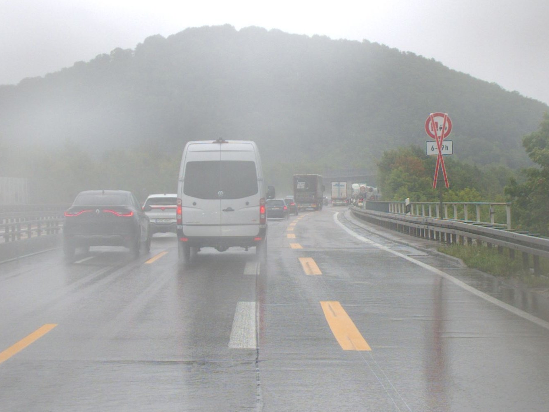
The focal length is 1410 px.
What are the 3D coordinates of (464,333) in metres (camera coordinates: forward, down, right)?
(38.13, 3.43, 5.12)

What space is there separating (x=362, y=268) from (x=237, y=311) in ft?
30.3

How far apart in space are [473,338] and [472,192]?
3903 mm

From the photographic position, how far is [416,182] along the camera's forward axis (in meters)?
38.2

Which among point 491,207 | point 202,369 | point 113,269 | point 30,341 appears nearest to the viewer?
point 30,341

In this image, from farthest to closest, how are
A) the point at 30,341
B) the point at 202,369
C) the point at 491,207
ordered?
1. the point at 491,207
2. the point at 202,369
3. the point at 30,341

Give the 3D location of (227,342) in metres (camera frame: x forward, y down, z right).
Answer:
(29.69, 2.86, -0.98)

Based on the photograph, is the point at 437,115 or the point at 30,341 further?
the point at 437,115

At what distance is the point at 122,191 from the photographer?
97.5ft

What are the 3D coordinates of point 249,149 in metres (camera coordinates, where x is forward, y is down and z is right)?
(29.82, -1.18, -0.52)

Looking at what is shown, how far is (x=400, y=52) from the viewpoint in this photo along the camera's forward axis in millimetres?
38089

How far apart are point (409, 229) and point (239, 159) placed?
31.7ft

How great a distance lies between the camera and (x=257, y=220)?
2977 centimetres

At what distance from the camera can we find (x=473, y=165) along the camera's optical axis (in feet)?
125

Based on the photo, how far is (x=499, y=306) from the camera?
1490 inches

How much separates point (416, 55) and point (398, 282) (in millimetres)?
6090

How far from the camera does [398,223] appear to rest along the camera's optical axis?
38324mm

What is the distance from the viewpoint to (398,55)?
125 feet

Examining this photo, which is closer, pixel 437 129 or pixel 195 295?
pixel 195 295

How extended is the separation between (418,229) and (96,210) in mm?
10055

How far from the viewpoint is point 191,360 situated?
2956 centimetres

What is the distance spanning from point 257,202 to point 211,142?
1584mm
